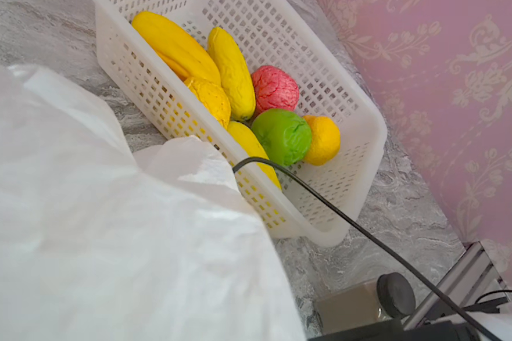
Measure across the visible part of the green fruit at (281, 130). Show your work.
Physical size ≈ 7.0 cm
Opposite edges: (268, 110), (300, 159)
Size in the image = √((300 - 268)² + (159 - 110)²) = 59 px
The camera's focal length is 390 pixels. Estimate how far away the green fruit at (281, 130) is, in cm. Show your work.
Depth = focal length · physical size / size in the image = 390 · 7.0 / 59 = 46.3 cm
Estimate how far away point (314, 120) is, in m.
0.528
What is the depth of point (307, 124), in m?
0.496
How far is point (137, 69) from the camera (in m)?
0.389
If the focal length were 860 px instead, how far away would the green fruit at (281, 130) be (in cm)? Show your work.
Depth = focal length · physical size / size in the image = 860 · 7.0 / 59 = 102.0 cm
